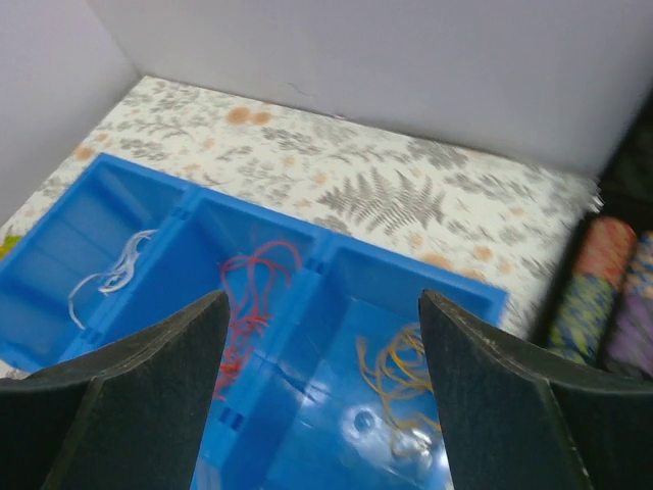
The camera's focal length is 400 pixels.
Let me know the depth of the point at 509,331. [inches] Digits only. 15.6
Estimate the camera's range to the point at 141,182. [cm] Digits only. 44.6
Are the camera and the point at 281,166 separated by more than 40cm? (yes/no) Yes.
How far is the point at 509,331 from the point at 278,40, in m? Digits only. 0.438
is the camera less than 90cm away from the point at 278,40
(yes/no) Yes.
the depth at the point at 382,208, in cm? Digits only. 49.3
